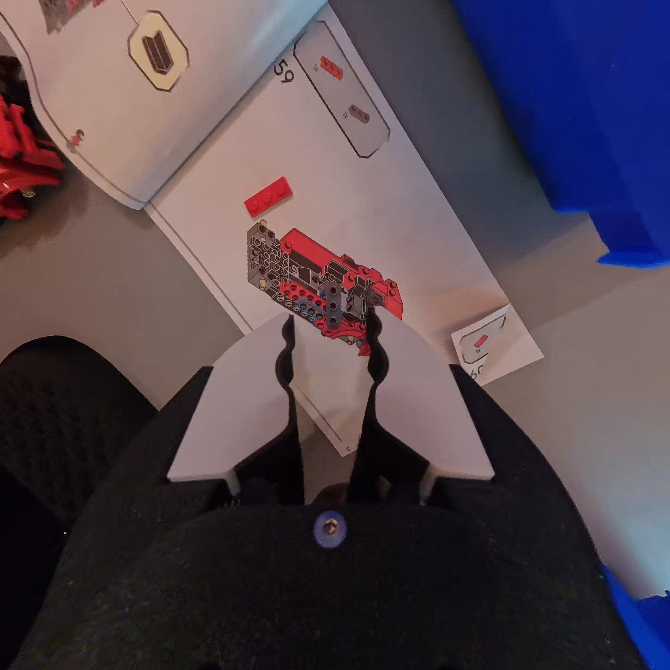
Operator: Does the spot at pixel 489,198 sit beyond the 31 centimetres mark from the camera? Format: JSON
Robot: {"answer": false}
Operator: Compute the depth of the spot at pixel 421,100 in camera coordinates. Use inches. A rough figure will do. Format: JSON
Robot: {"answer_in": 5}
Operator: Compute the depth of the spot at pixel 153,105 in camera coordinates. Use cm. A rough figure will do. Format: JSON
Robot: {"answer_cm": 12}
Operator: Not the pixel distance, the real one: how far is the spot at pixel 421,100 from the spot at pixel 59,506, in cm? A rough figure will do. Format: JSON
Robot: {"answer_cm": 34}
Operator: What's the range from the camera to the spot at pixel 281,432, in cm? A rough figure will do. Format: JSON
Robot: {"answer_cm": 7}
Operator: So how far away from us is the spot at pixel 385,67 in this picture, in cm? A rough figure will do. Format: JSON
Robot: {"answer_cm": 12}
